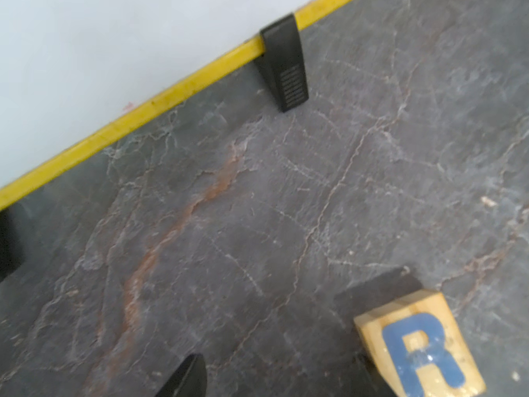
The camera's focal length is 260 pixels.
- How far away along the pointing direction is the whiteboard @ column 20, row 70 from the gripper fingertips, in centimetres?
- 2.5 centimetres.
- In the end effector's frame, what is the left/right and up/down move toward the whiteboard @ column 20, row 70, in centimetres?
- Left by 7.5 centimetres, up by 9.1 centimetres.
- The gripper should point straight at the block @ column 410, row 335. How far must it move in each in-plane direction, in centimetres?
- Right by 4.6 centimetres, up by 1.7 centimetres.
